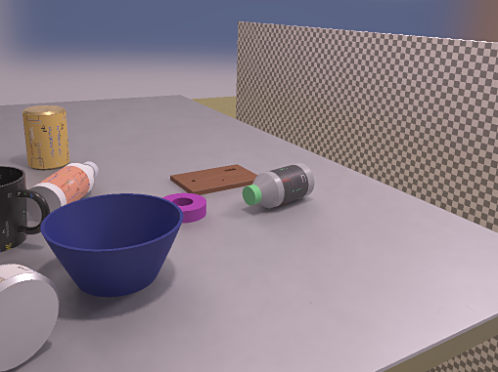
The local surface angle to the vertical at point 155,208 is 21 deg.
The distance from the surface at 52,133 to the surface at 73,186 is 21.3 centimetres.
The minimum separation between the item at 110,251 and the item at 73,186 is 10.5 centimetres.
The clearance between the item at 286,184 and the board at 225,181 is 6.0 centimetres.
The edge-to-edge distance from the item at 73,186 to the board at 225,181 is 12.3 centimetres.
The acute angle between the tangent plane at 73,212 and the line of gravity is 21 deg.
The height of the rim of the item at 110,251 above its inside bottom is 6.7 centimetres.
